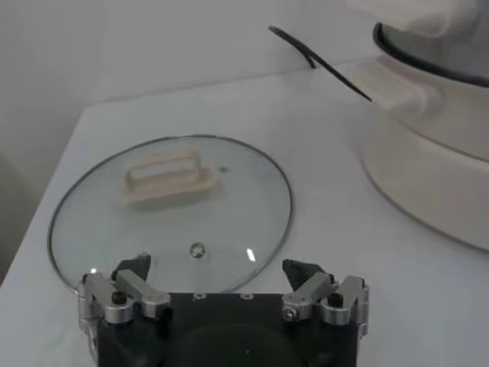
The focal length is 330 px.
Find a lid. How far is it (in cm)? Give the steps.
Pixel: (184, 200)
Endpoints: (56, 210), (291, 216)
Apparent size = sqrt((291 - 56)**2 + (216 - 210)**2) = 235 px
Real size ~ 27.7 cm
Distance = focal length * real size / apparent size = 330 * 27.7 / 235 = 38.9 cm
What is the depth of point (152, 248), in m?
0.331
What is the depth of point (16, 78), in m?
0.586
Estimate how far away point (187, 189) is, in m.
0.351
